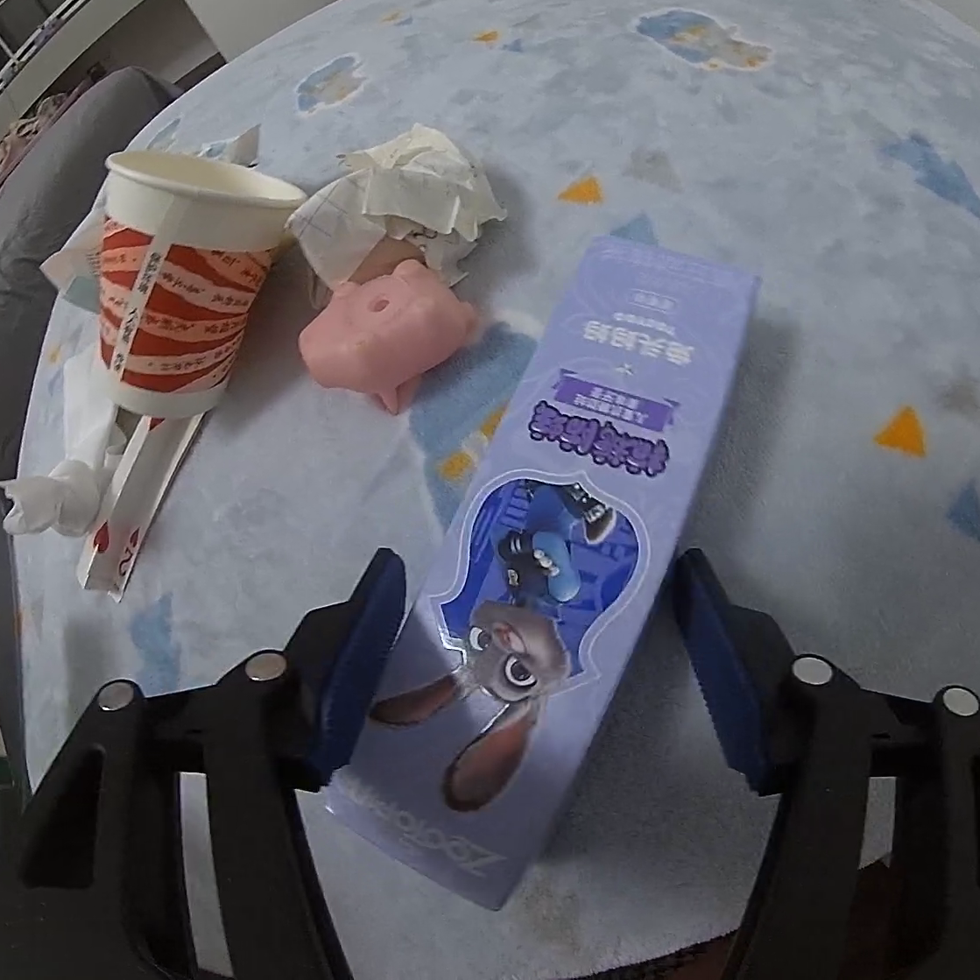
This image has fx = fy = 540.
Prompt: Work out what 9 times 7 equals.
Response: 9 times 7 equals 63.

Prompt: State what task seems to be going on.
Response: Picking up a purple box.

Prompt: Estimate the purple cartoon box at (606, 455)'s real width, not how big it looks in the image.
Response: The width of the purple cartoon box at (606, 455) is 43 millimeters.

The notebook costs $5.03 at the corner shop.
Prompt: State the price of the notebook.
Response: The notebook costs $5.03.

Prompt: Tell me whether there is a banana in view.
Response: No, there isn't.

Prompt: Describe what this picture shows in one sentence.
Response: A two-jawed gripper is positioned around a purple cartoon box on a light blue patterned cloth, with a paper cup, a pink toy and crumpled paper nearby.

